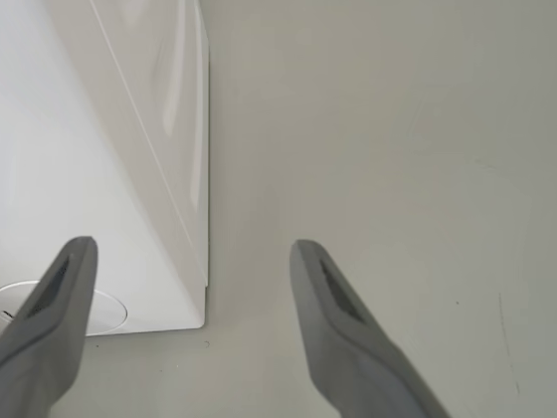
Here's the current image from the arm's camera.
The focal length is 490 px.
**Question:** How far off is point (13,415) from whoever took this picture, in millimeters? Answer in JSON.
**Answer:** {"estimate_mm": 65}

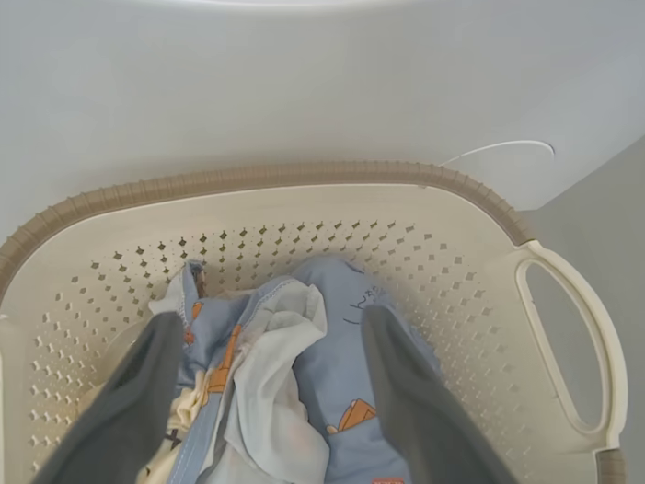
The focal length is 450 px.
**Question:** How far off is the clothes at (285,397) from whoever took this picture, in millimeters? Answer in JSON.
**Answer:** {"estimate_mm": 238}

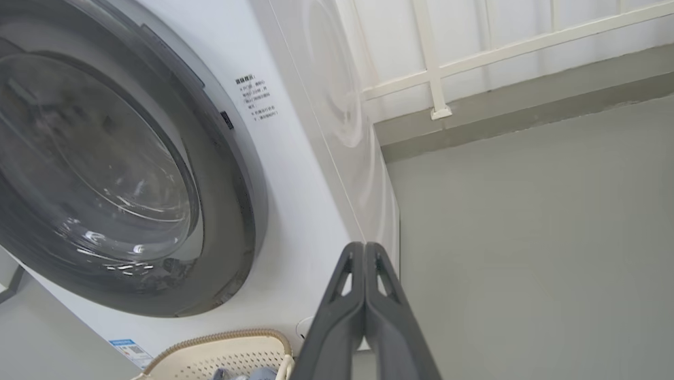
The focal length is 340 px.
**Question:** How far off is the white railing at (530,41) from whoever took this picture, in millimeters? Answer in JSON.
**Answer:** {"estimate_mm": 1022}

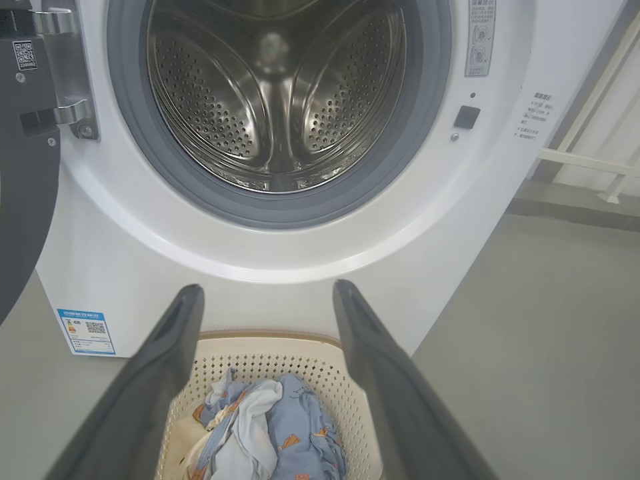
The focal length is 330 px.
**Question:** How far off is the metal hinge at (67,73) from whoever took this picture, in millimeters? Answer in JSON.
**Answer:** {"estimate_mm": 248}

